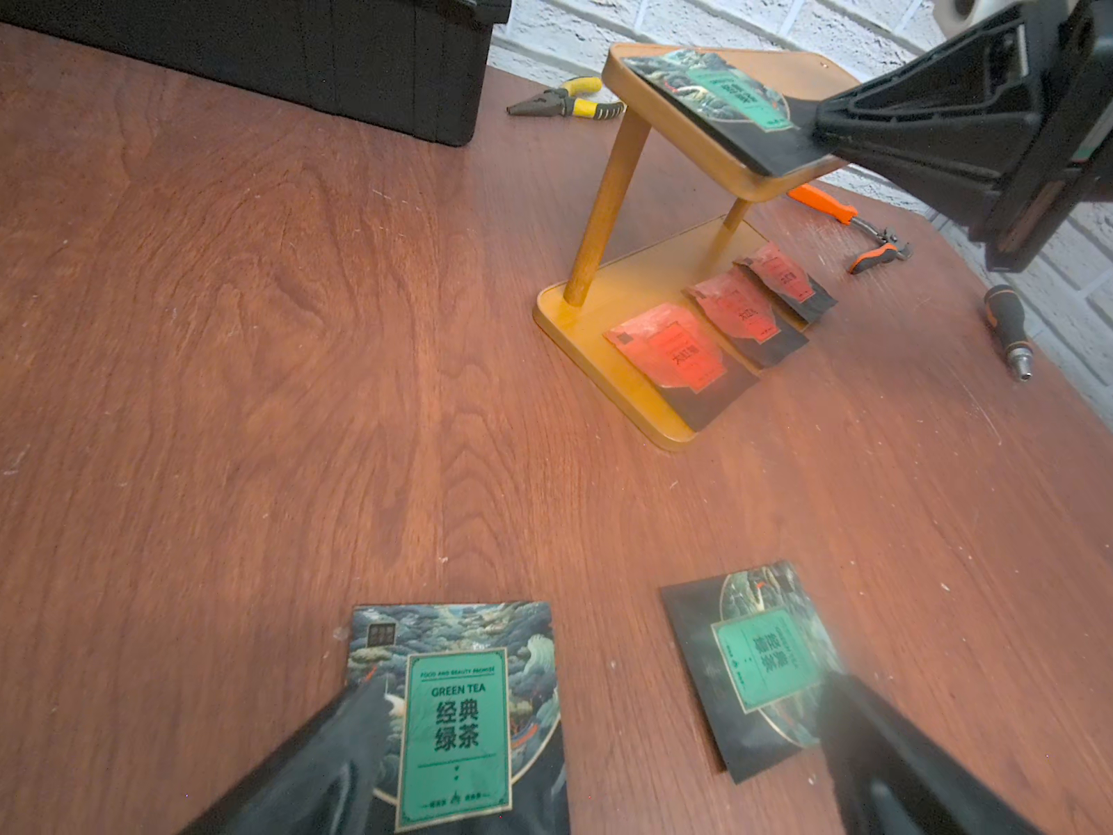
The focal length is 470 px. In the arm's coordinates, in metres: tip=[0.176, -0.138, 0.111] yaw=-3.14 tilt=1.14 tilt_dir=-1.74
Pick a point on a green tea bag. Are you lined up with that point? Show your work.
Green tea bag: at (459, 722)
Spot straight below the gripper: (508, 745)
Offset right in the image ≈ -0.019 m
Offset up in the image ≈ 0.006 m
Image right, in the arm's axes = (cos(yaw), sin(yaw)) = (cos(-3.14), sin(-3.14)) = (-1.000, -0.002)
Image up, in the arm's axes = (-sin(yaw), cos(yaw)) = (0.002, -1.000)
Move = offset right × image right + offset up × image up = -0.019 × (-1.000, -0.002) + 0.006 × (0.002, -1.000) = (0.019, -0.006) m
Goal = tip + move = (0.176, -0.138) + (0.019, -0.006) = (0.195, -0.144) m
Distance to move = √(0.019² + (-0.006)²) = 0.01992 m
Lined up (within 0.02 m)? 0.01992 < 0.02, so yes
